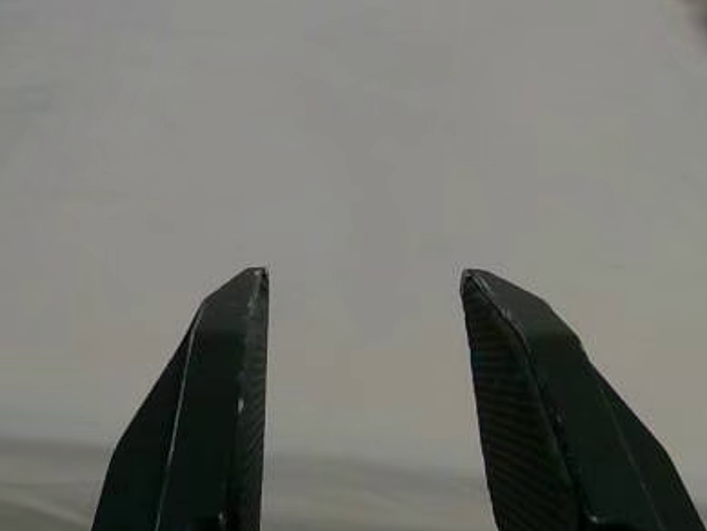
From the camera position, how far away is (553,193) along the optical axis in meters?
0.51

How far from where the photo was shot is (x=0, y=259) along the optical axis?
421mm

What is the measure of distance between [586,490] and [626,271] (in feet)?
1.41

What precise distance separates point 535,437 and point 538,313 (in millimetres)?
19

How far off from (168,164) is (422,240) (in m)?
0.17

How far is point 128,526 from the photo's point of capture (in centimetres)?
6.7

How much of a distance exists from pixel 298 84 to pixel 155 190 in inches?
5.75

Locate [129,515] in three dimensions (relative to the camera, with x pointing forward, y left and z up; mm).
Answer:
(68, 20, -23)

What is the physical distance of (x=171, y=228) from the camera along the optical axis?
1.466 ft

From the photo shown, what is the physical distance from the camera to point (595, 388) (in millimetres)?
82

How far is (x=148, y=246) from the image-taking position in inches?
17.20

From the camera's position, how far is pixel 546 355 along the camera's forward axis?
0.09 meters

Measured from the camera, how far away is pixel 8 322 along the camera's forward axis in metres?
0.40

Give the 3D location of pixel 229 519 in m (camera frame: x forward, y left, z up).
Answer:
(0.070, 0.012, -0.023)

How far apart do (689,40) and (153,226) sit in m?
0.49

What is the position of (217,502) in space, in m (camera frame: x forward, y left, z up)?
(0.068, 0.012, -0.021)

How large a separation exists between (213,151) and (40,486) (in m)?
0.23

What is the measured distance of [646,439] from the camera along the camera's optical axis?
0.254 feet
